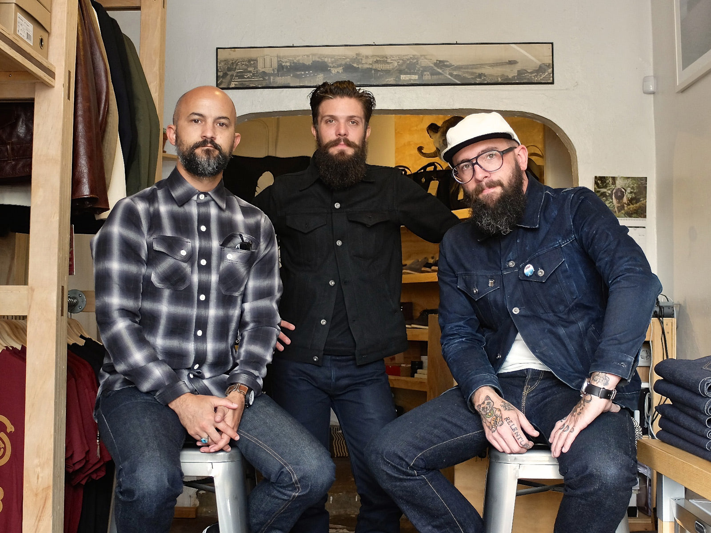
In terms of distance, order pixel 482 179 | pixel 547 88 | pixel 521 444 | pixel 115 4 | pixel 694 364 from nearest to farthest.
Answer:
pixel 694 364 → pixel 521 444 → pixel 482 179 → pixel 115 4 → pixel 547 88

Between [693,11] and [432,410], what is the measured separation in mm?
2396

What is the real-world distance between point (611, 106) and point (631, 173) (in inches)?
15.2

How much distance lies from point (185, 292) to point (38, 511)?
0.74 m

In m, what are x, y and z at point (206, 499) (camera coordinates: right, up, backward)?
(-0.86, -1.34, -3.77)

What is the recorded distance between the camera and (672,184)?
3.36 m

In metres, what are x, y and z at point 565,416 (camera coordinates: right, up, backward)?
(0.59, -0.42, -1.84)

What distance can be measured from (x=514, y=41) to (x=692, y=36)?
0.91 meters

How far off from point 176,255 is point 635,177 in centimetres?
261

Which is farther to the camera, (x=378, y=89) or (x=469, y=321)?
(x=378, y=89)

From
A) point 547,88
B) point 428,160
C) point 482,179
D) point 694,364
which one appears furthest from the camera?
point 428,160

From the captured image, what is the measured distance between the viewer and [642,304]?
71.4 inches

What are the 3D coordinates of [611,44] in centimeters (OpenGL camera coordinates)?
(142, 123, -364)

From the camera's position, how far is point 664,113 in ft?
11.3

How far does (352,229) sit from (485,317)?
644mm

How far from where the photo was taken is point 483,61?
364 cm

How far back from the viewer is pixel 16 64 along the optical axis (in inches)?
68.0

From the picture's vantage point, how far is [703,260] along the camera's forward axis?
119 inches

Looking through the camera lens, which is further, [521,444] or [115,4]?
[115,4]

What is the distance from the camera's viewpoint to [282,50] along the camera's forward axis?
3.68 m

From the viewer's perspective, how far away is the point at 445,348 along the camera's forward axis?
219 centimetres

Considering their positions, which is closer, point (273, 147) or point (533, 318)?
point (533, 318)

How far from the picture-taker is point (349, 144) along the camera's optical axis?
2.53 metres
